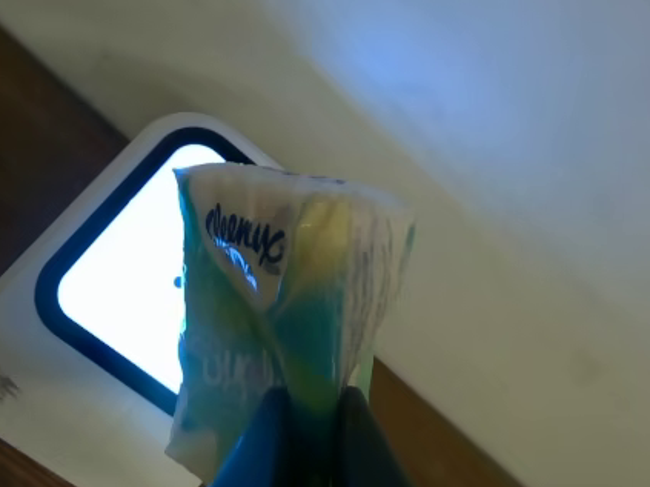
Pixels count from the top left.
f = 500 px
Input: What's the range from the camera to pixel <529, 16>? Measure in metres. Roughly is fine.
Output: Roughly 0.16 metres.
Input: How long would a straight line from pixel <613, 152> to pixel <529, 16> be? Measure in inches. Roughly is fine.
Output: I get 2 inches.
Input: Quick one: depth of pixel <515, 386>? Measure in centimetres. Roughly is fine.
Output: Approximately 27 centimetres.
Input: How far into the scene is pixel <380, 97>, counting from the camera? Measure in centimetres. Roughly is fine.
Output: 20 centimetres.
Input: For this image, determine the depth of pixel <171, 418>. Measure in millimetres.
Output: I'd say 152 millimetres.
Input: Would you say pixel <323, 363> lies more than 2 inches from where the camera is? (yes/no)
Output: Yes.
